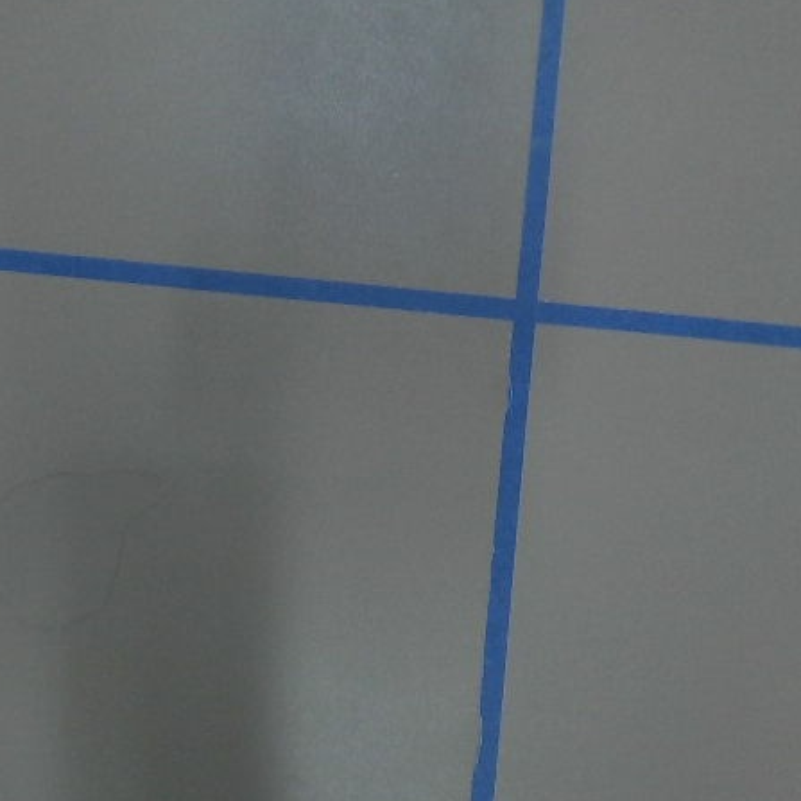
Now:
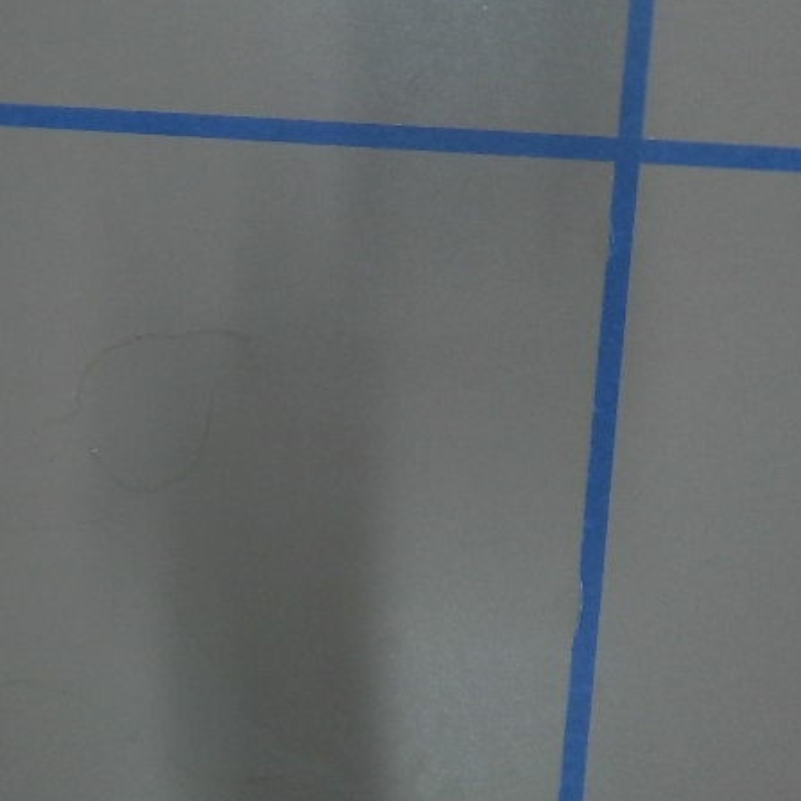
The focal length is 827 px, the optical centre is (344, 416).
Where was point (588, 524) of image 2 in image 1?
[487, 661]
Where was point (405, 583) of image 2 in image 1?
[313, 720]
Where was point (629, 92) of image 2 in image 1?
[526, 257]
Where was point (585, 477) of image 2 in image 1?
[484, 616]
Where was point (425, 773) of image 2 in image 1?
out of view
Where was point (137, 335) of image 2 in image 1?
[50, 474]
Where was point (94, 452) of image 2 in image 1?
[1, 590]
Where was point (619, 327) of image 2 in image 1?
[516, 474]
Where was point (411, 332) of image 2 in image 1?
[321, 475]
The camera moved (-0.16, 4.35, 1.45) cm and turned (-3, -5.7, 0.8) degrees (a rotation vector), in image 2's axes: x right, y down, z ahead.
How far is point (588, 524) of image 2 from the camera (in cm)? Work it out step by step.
In image 1: (487, 661)
Lens distortion: small
With the camera's turn undone = (487, 661) rotated by (3, 5.7, -0.8) degrees = (574, 617)
Shift in y = 617 - 524 = 93 px
Pixels from centre = 617 - 416 = 201 px
Depth = (focal length * move down - pixels from centre * move ahead) / shift = (827 * 4.35 - 201 * 1.45) / 93 = (3597.45 - 291.45) / 93 = 3306 / 93 = 35.5 cm
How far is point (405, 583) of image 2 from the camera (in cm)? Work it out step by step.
In image 1: (313, 720)
Lens distortion: small
With the camera's turn undone = (313, 720) rotated by (3, 5.7, -0.8) degrees = (399, 672)
Shift in y = 672 - 583 = 89 px
Pixels from centre = 672 - 416 = 256 px
Depth = (focal length * move down - pixels from centre * move ahead) / shift = (827 * 4.35 - 256 * 1.45) / 89 = (3597.45 - 371.2) / 89 = 3226.25 / 89 = 36.2 cm
